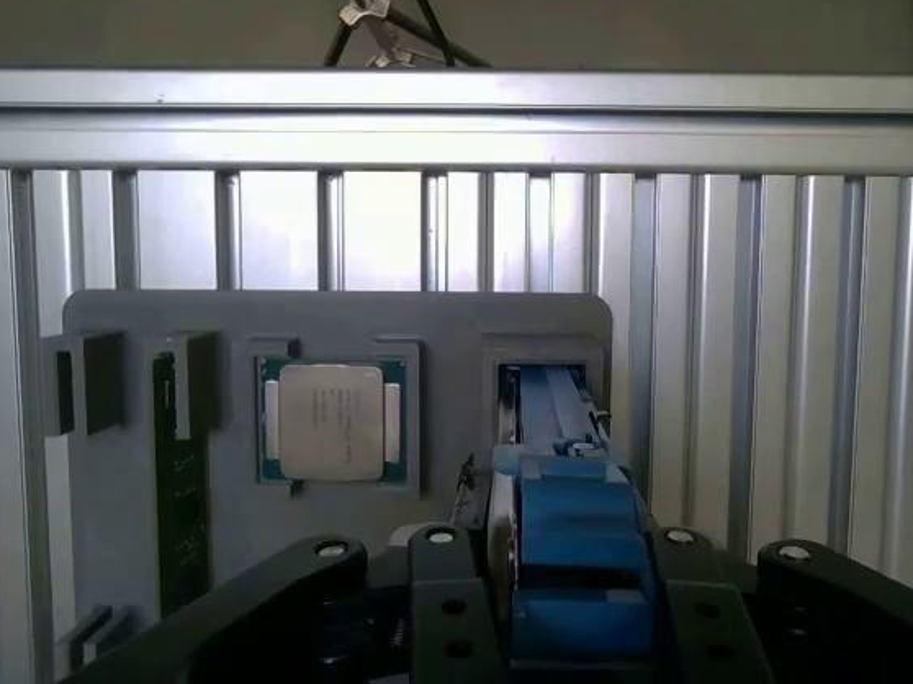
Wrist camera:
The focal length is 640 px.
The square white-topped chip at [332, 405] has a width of 37 mm.
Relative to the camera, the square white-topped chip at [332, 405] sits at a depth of 226 mm.
